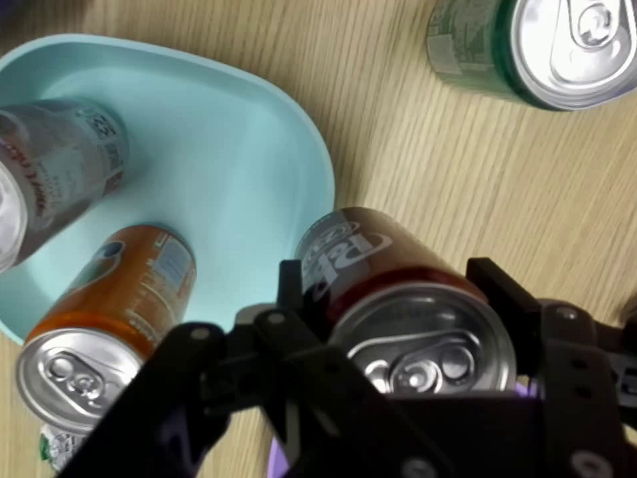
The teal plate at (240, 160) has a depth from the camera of 0.278 meters.
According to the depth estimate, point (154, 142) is 0.269 meters from the camera.
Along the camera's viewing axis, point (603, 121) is 0.288 meters out.
